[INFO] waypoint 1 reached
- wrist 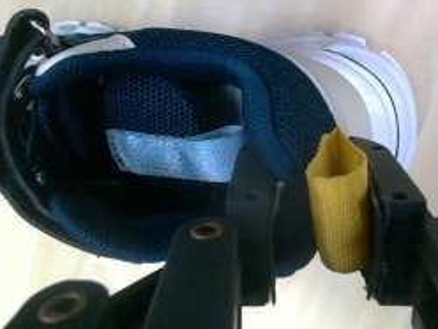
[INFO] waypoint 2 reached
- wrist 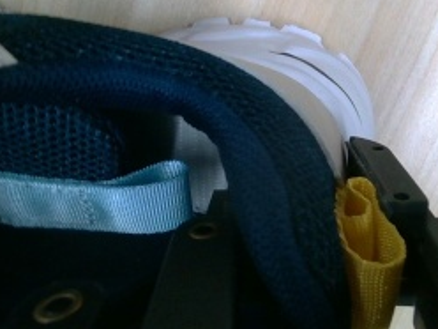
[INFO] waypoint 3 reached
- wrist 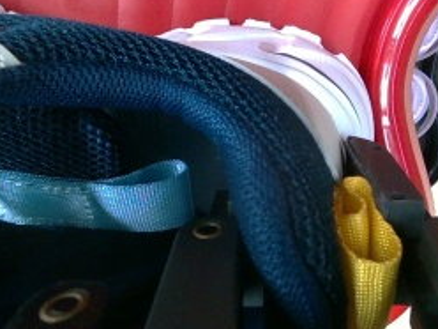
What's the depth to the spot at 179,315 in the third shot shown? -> 2.2 inches
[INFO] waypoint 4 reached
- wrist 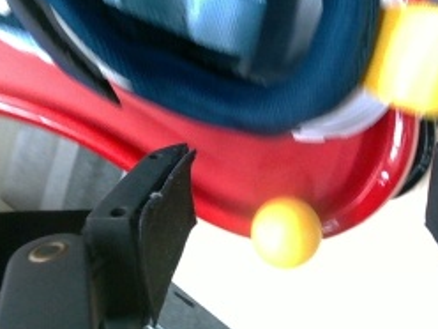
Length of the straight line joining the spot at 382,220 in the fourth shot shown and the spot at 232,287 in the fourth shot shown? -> 9.6 inches
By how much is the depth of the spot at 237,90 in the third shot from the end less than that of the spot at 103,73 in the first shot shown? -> 1.1 inches
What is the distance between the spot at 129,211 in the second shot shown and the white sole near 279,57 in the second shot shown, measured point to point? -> 2.5 inches
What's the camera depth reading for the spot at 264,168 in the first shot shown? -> 3.5 inches
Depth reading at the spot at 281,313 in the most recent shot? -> 21.1 inches
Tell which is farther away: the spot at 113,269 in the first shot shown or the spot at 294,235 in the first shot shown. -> the spot at 113,269 in the first shot shown
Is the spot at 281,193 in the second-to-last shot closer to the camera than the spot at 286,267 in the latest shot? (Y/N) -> Y
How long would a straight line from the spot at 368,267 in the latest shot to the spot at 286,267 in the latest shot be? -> 14.2 inches
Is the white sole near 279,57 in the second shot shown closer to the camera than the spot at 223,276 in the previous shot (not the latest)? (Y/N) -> N
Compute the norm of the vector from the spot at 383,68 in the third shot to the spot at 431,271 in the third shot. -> 3.5 inches
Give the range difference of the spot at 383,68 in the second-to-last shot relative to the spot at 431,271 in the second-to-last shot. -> 2.7 inches
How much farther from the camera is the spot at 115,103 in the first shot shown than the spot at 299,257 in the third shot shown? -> 1.8 inches
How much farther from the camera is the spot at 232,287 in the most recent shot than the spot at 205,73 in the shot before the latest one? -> 19.7 inches
